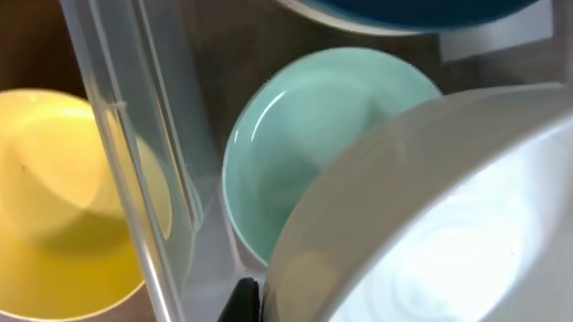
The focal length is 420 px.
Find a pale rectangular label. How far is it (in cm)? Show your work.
Pixel: (499, 35)
Edge pixels: (441, 54), (552, 15)
Size in the image = √((552 − 441)² + (54 − 15)²) = 118 px
Real size ≈ 7.3 cm
Distance from the camera = focal length × real size / size in the image = 420 × 7.3 / 118 = 26.0 cm
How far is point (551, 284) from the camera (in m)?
0.125
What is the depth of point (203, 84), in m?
0.239
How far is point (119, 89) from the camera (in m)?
0.235
